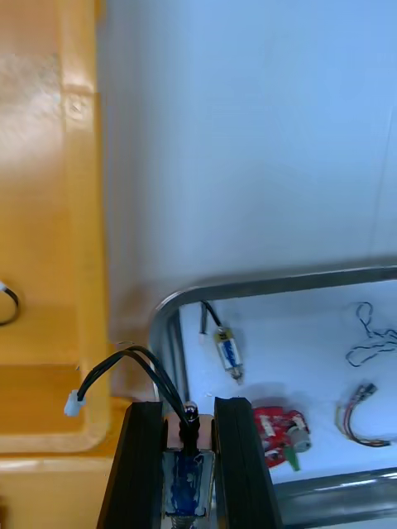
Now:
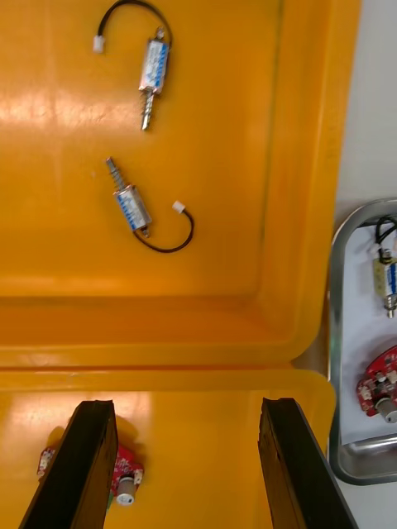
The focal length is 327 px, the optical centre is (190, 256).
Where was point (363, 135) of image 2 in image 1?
[191, 212]
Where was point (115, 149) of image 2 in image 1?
out of view
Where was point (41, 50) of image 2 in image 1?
out of view
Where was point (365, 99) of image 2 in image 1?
[188, 177]
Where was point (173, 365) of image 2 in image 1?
out of view
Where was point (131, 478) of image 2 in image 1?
out of view
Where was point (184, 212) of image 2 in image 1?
[6, 291]
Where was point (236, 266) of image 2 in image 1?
[69, 339]
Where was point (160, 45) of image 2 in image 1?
out of view
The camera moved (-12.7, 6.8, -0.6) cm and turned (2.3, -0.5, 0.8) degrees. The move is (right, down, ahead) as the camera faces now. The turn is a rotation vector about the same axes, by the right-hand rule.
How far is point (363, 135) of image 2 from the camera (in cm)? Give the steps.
In image 1: (191, 212)
Lens distortion: small
Corrected for the turn = (191, 212) rotated by (-2.3, 0.5, -0.8) degrees = (193, 225)
Disparity in x = 193 - 363 = -170 px
Pixels from centre = 193 - 190 = 3 px
Depth = (focal length * move right - pixels from centre * move ahead) / disparity = (327 * (-12.7) - 3 * (-0.6)) / (-170) = (-4152.9 - (-1.8)) / (-170) = -4151.1 / (-170) = 24.4 cm
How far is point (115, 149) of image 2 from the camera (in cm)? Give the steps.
In image 1: out of view, so can't triangulate
Depth by eye ≈ 22.7 cm
